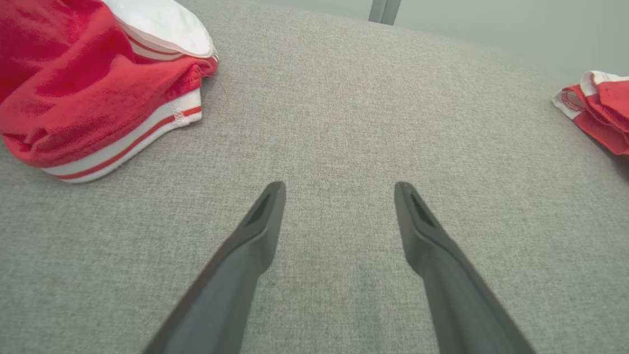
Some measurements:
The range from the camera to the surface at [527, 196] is 7.0 inches.
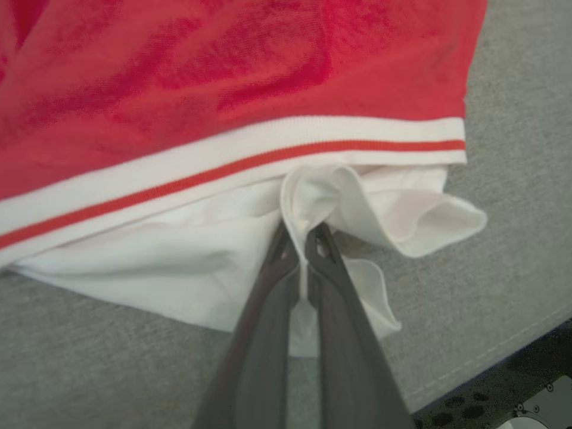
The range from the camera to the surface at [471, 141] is 4.5 inches.
